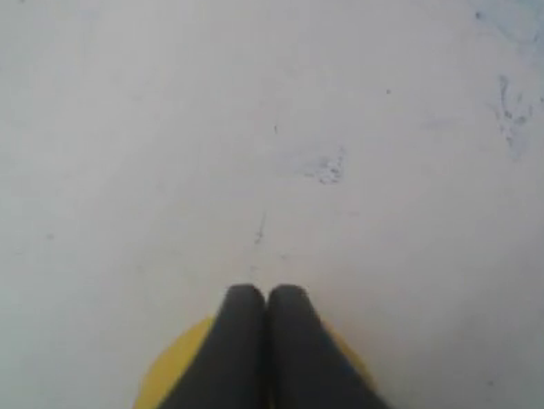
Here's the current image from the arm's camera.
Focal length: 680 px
Measured from the camera, the closer of the surface at (251, 359) and the surface at (347, 296) is the surface at (251, 359).
Straight-line distance, the surface at (347, 296) to the surface at (251, 359): 92 mm.
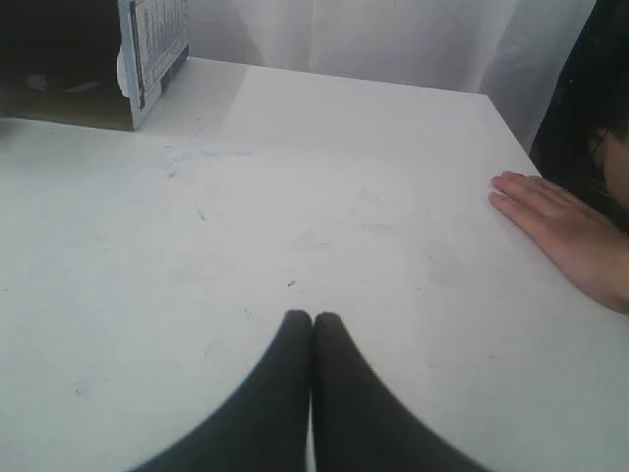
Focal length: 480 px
Measured from the camera, the closer of the surface at (50, 15) and the surface at (313, 93) is the surface at (50, 15).
Straight-line distance, the surface at (460, 348) to the surface at (485, 305): 54 mm.
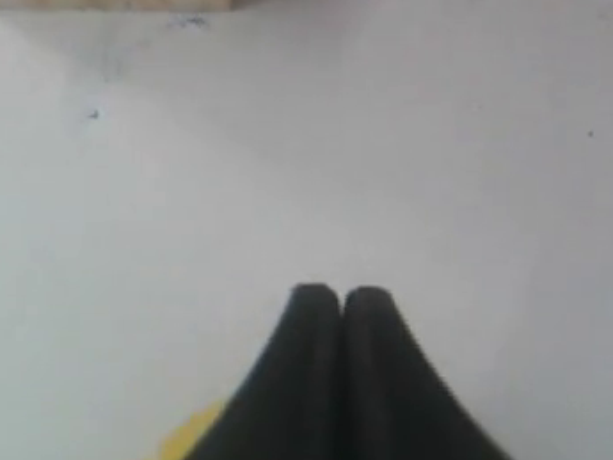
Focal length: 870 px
Measured from the camera, the closer of the surface at (471, 57) and the surface at (313, 304) is the surface at (313, 304).
Straight-line distance, the surface at (443, 421) to the surface at (530, 412): 102 mm.
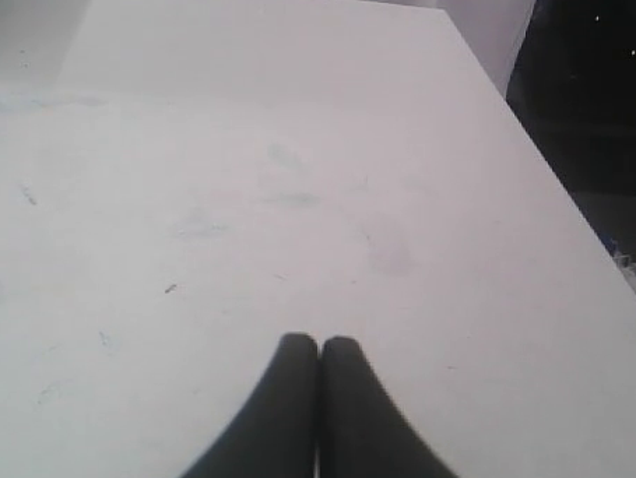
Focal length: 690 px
Measured from the camera, the closer of the surface at (280, 187) and the surface at (579, 190) is the surface at (280, 187).
Straight-line distance, the surface at (239, 180) to the surface at (280, 187): 26 mm.
